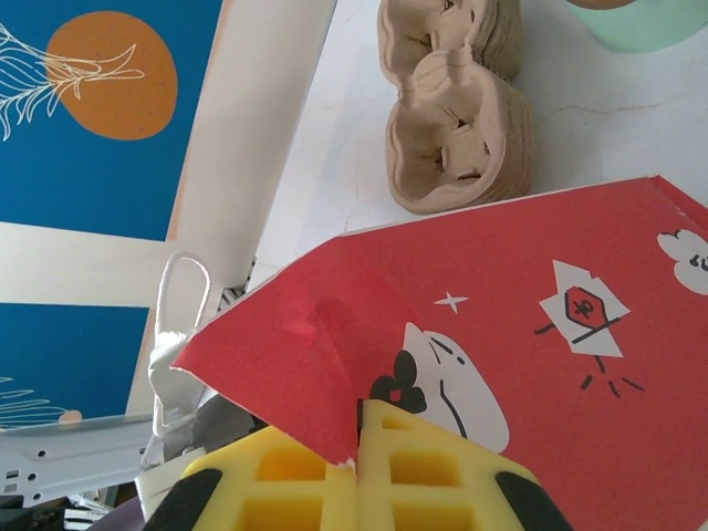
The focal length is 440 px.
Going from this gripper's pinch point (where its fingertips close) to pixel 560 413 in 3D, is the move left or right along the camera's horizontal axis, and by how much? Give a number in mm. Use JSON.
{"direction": "right", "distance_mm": 66}

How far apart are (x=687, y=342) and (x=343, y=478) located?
17.3cm

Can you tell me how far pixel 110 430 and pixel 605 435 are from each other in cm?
43.7

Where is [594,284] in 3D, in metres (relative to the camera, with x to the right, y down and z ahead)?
(0.098, 0.008, 0.175)

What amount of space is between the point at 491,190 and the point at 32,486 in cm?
44.7

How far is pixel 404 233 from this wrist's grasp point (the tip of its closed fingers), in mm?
81

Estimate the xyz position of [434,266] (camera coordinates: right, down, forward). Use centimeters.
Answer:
(2.9, 0.0, 15.6)

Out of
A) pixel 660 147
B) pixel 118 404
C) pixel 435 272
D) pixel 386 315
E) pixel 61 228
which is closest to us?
pixel 386 315

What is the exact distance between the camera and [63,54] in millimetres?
539

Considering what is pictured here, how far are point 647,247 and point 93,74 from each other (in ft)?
2.120

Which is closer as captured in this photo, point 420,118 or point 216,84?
point 420,118

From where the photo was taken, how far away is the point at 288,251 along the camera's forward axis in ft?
2.150

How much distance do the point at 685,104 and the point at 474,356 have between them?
0.271 meters

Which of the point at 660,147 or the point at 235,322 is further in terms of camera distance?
the point at 660,147

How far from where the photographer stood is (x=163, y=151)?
651 mm

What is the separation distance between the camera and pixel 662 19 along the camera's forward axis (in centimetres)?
27.2

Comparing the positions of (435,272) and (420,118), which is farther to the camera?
(420,118)

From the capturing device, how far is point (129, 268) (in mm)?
698

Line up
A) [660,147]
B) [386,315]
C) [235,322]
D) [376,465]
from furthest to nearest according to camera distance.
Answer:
1. [660,147]
2. [386,315]
3. [235,322]
4. [376,465]

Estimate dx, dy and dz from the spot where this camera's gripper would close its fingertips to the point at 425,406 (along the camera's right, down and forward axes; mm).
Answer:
(19, 6, 28)

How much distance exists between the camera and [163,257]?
28.37 inches

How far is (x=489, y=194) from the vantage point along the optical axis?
30.8 centimetres

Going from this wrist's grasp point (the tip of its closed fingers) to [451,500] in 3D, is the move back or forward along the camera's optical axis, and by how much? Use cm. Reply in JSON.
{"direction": "back", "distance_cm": 3.5}

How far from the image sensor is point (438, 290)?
0.151m

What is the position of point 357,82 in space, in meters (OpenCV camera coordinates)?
(0.008, -0.238, 0.563)

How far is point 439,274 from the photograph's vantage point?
0.507 feet
